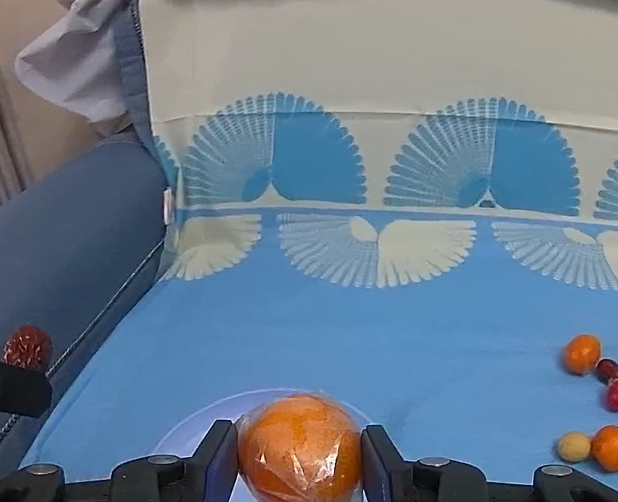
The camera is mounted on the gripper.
Operator: Which is closer: the point at 565,324, the point at 361,44?
Robot: point at 565,324
Operator: How far from the camera would you say the point at 565,143 is? (in centimeters) Number only.
Robot: 70.0
Operator: how far is the point at 500,419 from the point at 361,44 in real life
(in centimeters) Number only.
Robot: 51.6
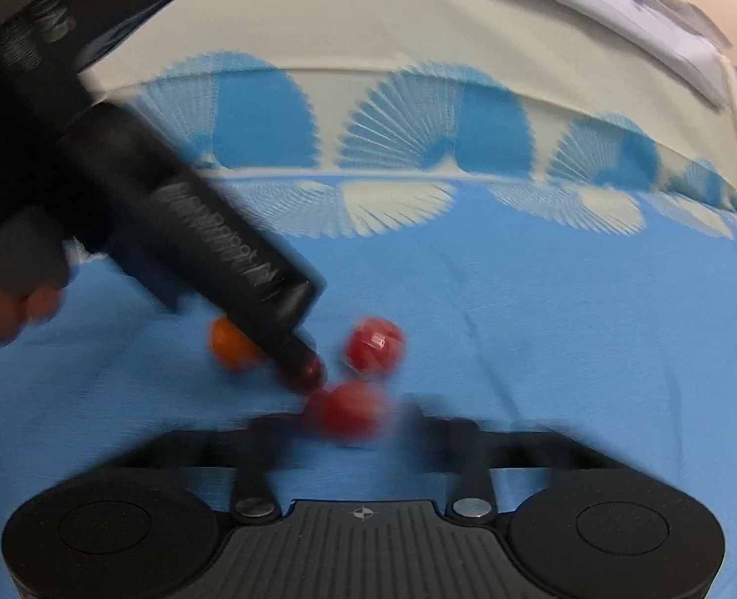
Operator: Which is closer: the point at 81,431, the point at 169,94?
Robot: point at 81,431
Operator: How far from the camera would you say the point at 545,259 is? (in centimeters) Number only.
Robot: 28.3
Operator: how far is the point at 81,431 from the point at 228,273 in real life
(in centimeters) Number only.
Robot: 15.7
